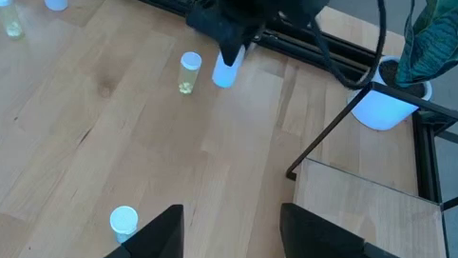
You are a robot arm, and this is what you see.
Does the cap near 124,216 have to shift right or left so it's in the horizontal middle of the photo?
A: left
B: right

B: right

Toward the white bottle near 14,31: does the cap near 124,216 go closer to the camera or farther from the camera?
A: farther
B: closer

A: farther

Measured from the white bottle, is the cap near 124,216 up or down in the camera frame?
A: up
B: down

B: down

